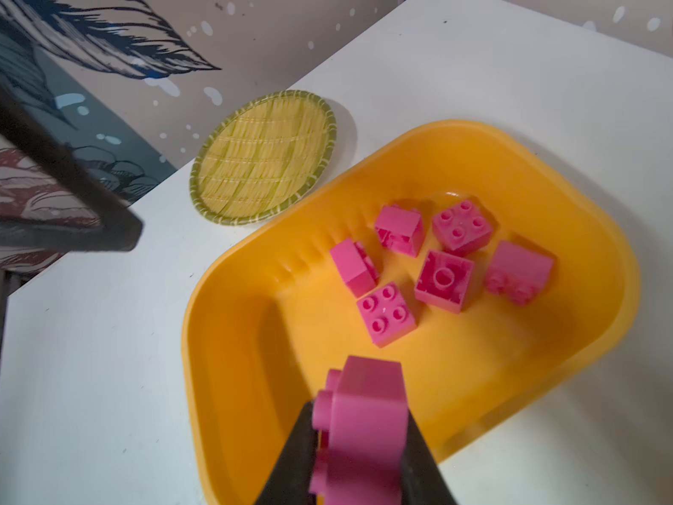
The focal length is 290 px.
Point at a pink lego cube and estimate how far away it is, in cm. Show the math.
Pixel: (519, 268)
Edge pixels: (509, 296), (527, 249)
Apparent size = √((527 − 509)² + (296 − 249)²) = 50 px
Real size ≈ 3.1 cm
Distance = focal length × real size / apparent size = 290 × 3.1 / 50 = 18.0 cm
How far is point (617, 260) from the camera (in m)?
0.137
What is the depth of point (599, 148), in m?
0.232
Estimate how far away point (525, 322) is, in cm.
18.8
